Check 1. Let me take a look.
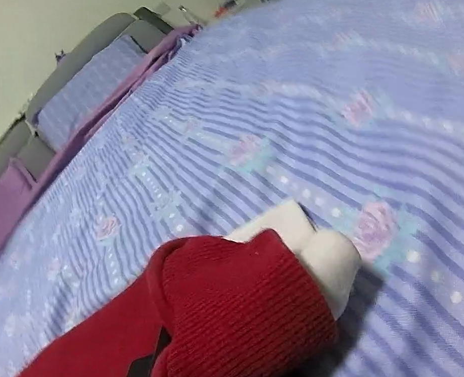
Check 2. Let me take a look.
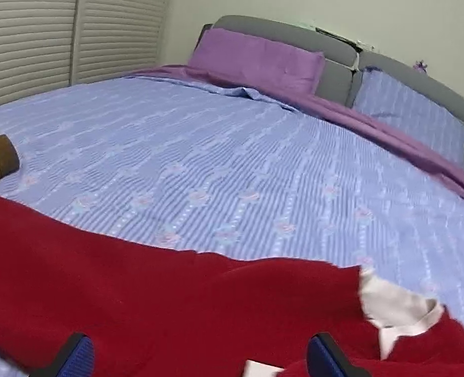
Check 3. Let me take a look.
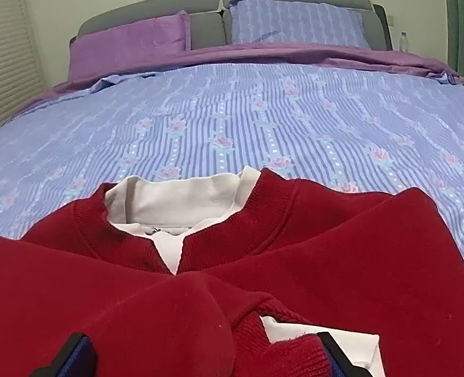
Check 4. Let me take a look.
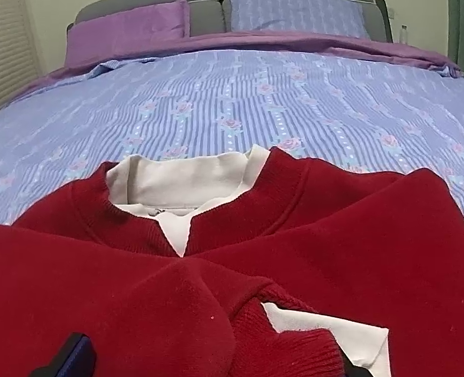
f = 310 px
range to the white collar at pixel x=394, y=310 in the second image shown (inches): 9.5
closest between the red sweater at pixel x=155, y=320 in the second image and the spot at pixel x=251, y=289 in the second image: red sweater at pixel x=155, y=320 in the second image
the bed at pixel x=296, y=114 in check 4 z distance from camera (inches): 13.1
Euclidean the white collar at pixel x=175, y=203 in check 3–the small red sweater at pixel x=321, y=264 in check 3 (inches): 4.3
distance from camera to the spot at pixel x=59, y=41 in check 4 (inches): 71.0
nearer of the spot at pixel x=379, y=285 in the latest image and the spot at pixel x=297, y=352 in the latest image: spot at pixel x=297, y=352 in the latest image
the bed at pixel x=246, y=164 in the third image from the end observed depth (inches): 18.7
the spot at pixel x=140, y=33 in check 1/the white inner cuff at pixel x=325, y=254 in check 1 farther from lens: spot at pixel x=140, y=33 in check 1
